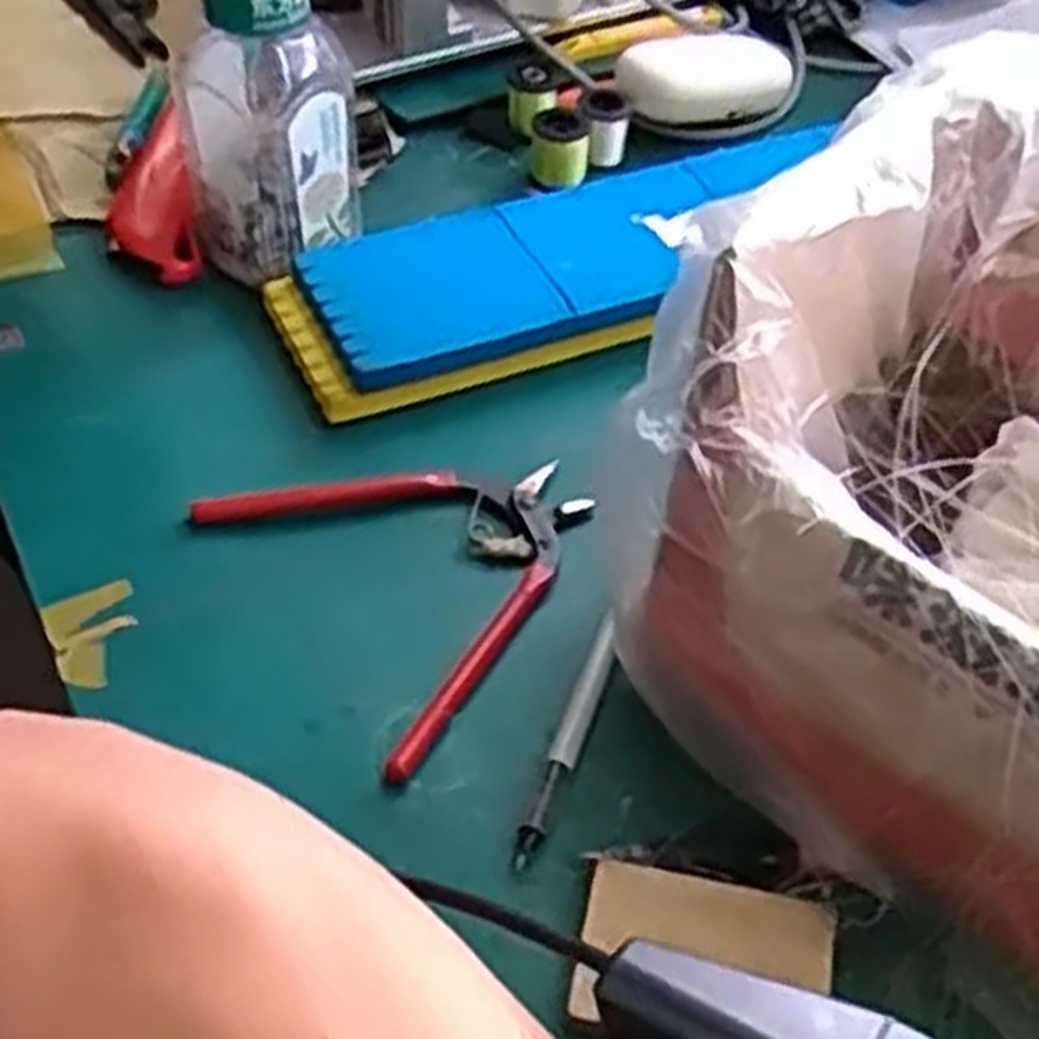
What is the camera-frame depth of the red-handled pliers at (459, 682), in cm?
46.8
